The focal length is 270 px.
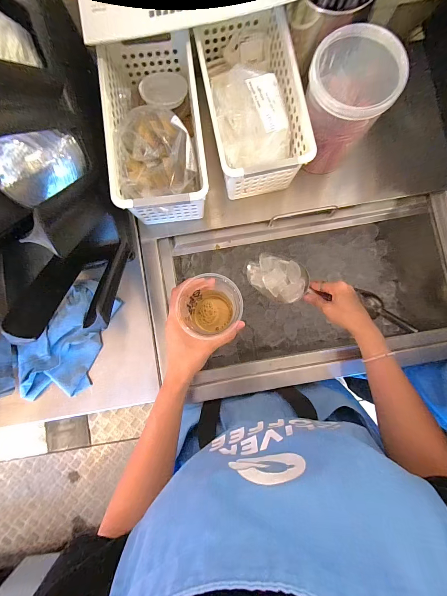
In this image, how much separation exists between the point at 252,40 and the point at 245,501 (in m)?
0.626

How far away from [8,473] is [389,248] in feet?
5.726

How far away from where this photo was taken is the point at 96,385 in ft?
1.569

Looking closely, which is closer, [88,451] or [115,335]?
[115,335]

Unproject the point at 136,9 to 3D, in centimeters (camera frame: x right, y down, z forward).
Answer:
(-11.7, -38.9, 36.9)

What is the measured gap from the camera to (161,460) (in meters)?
0.353

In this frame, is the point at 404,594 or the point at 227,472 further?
the point at 227,472

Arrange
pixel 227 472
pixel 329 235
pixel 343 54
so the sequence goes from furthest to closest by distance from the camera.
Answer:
pixel 329 235, pixel 343 54, pixel 227 472

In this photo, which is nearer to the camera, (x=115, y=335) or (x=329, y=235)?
(x=115, y=335)

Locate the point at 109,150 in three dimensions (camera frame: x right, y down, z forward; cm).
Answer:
(-15.8, -20.5, 38.0)

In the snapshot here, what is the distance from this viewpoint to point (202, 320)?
0.481 meters

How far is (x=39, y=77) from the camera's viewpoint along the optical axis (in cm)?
31.2

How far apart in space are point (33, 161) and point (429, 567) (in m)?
0.490

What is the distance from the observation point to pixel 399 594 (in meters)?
0.146

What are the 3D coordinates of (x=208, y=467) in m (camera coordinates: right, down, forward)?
(-0.013, 0.151, 0.242)

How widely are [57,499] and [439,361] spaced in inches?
61.21

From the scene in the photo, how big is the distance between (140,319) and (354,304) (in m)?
0.373

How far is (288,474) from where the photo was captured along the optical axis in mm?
215

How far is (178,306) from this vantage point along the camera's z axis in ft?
1.268

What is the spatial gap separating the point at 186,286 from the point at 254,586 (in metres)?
0.310

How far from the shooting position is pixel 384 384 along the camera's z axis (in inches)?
16.11

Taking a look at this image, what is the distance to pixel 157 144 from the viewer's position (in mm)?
408

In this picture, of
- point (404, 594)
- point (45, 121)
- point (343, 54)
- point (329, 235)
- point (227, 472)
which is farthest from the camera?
point (329, 235)
